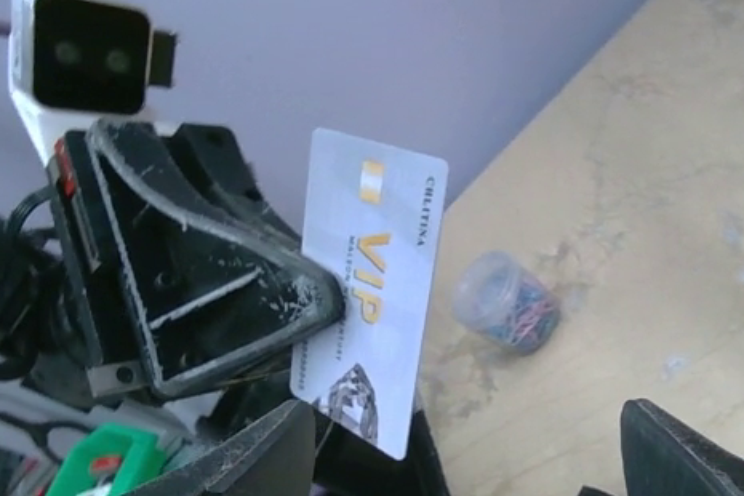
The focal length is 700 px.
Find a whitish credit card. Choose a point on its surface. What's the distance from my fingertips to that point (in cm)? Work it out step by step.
Where the fingertips would meet: pixel (466, 412), depth ~ 15.0 cm
Whitish credit card: pixel (378, 184), depth ~ 18.6 cm
Forward = object depth - fingertip depth = 18.6 - 15.0 = 3.6 cm
Right of the fingertips ~ -2.4 cm
Down from the fingertips ~ -5.7 cm
Distance = sqrt(forward**2 + right**2 + down**2) = sqrt(3.6**2 + (-2.4)**2 + (-5.7)**2) = 7.2 cm
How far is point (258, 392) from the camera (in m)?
0.439
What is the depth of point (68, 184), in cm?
24.4
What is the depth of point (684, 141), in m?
0.496
